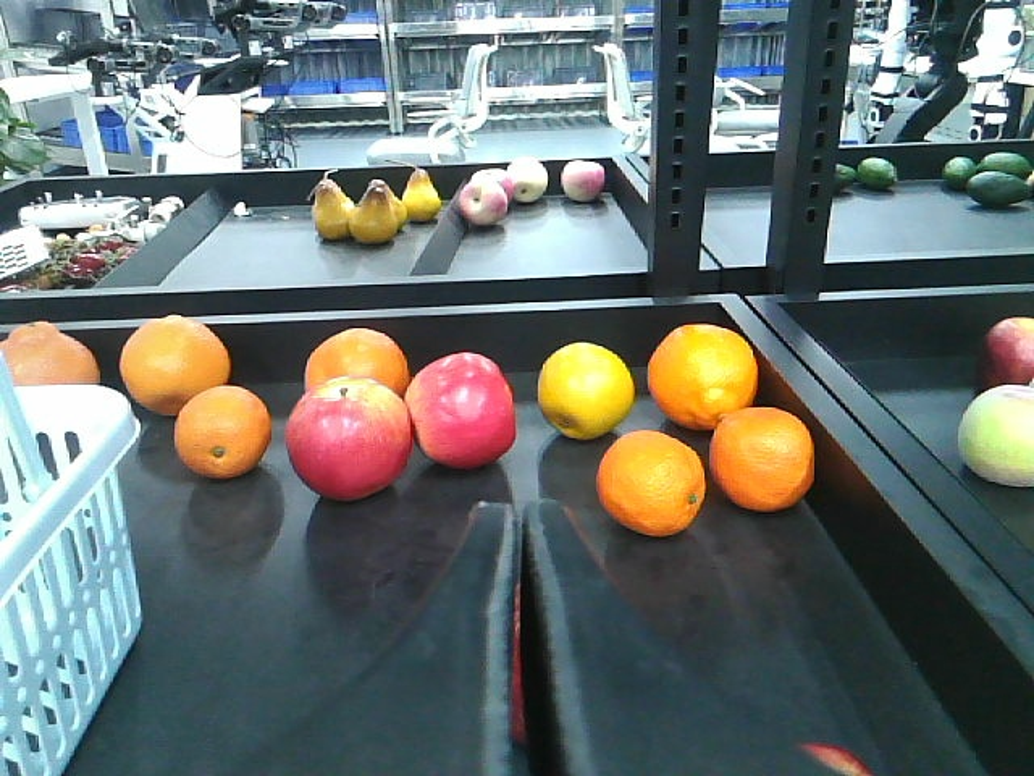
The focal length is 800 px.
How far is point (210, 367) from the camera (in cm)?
75.1
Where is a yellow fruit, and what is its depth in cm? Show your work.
Location: (587, 388)
Edge pixels: (550, 356), (617, 423)
Size in the image = sqrt((617 - 550)**2 + (423 - 356)**2) = 95 px
True size ~ 8.2 cm
Depth = focal length * true size / size in the image = 800 * 8.2 / 95 = 69.1 cm
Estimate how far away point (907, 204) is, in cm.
138.5
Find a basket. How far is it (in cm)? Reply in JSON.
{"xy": [70, 598], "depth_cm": 40.2}
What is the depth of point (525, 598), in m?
0.099
